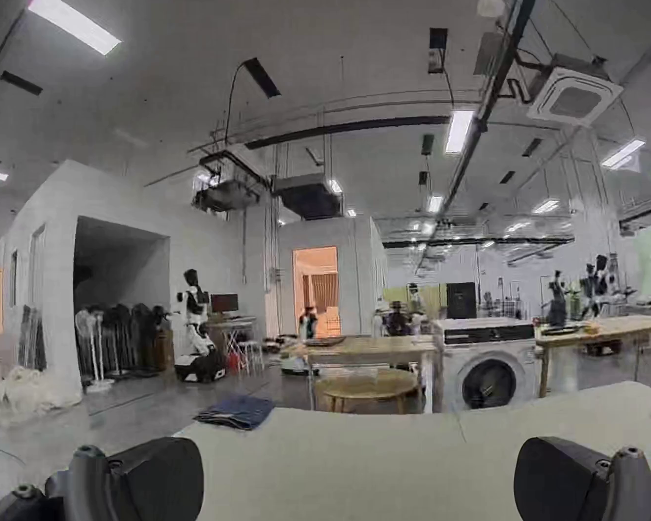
- How far is the spot at pixel (458, 109) from where the picture was taken? Use metres.
- 3.14 metres.
- Report the point-to-point distance between the spot at pixel (239, 272) and the spot at pixel (580, 187). Use metres.
- 8.64 metres.
- depth of the spot at pixel (212, 118)
Use metres.
- 5.62 metres.
- Is the distance from the camera to the spot at pixel (239, 272) greater than the distance to the spot at pixel (276, 410)? (yes/no)
- Yes.
